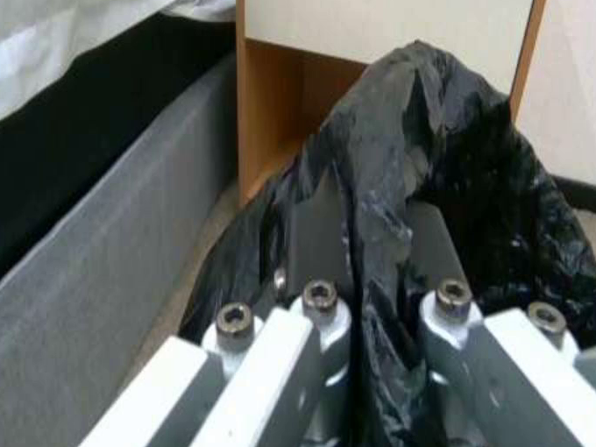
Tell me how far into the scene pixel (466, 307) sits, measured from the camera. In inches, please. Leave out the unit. 3.4
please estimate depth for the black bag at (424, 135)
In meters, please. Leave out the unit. 0.135
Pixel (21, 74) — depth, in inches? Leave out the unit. 13.1
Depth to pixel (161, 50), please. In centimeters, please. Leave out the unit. 59.7
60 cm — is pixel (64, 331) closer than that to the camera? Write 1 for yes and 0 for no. 1
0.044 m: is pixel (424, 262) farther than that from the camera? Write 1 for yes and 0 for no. 1
